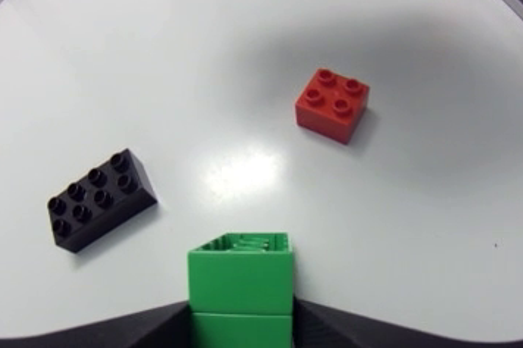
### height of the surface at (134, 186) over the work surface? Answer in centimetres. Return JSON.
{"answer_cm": 1.9}

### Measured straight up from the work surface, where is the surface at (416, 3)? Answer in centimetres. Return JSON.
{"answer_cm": 0.0}

